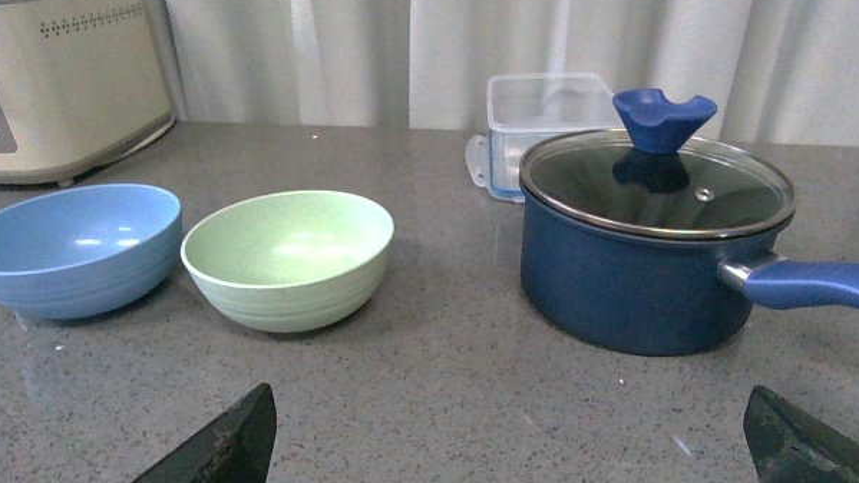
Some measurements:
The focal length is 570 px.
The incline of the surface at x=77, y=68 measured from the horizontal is 90°.
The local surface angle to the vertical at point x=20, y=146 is 1°.
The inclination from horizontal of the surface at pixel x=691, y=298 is 85°.
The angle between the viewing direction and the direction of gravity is 62°.
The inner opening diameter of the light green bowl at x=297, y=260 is 5.0 in.
